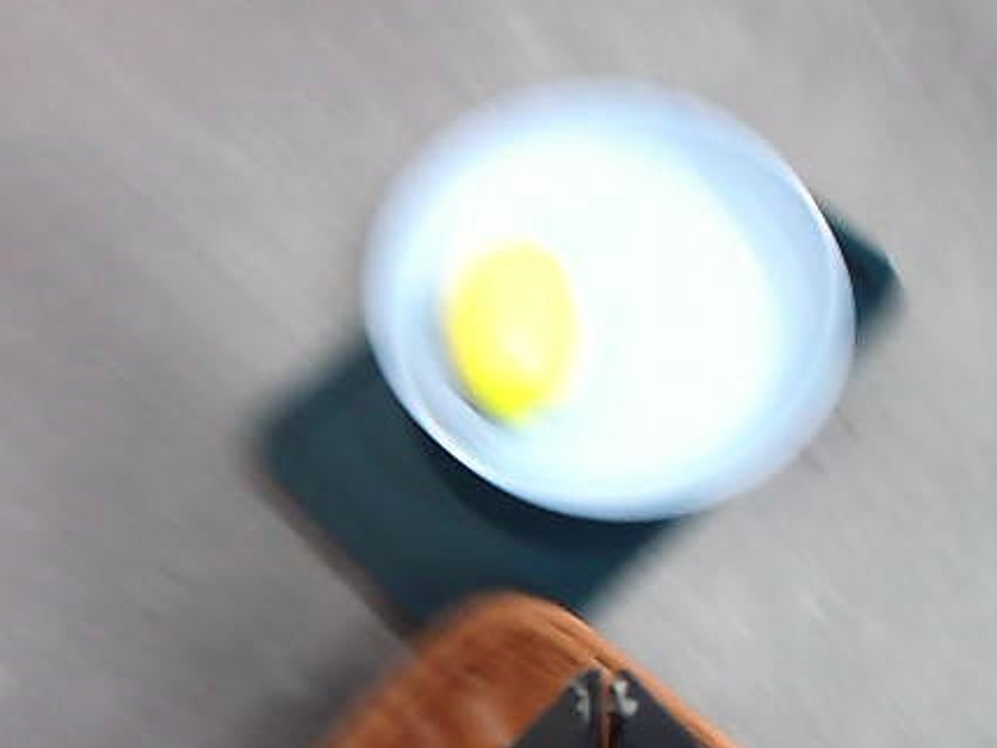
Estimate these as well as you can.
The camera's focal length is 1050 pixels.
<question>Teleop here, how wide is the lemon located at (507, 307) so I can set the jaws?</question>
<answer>approx. 53 mm</answer>
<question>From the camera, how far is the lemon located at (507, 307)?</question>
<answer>approx. 427 mm</answer>
